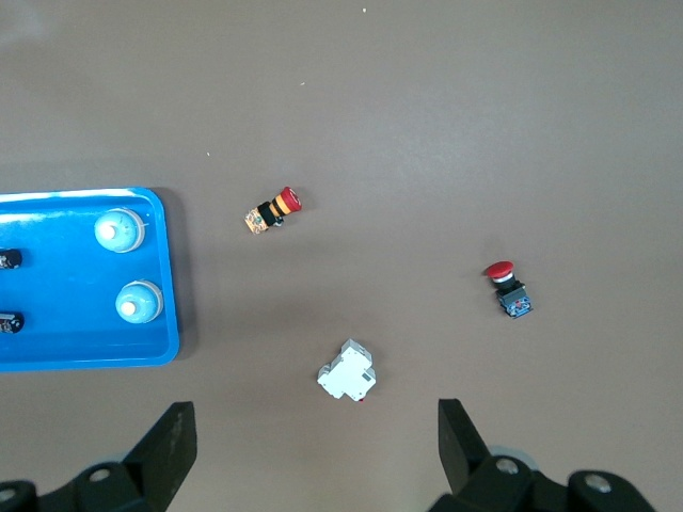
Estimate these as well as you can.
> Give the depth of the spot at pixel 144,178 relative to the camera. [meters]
Looks like 0.599 meters.
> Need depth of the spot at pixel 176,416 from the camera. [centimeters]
Looks like 13.4 centimeters.
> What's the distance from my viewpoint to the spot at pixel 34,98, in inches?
23.0 inches from the camera.
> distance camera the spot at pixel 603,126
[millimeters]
It's roughly 569 millimeters from the lens.
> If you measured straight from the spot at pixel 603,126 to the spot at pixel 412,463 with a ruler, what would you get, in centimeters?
It comes to 57.9 centimeters.
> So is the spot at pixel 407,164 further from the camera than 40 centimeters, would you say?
yes
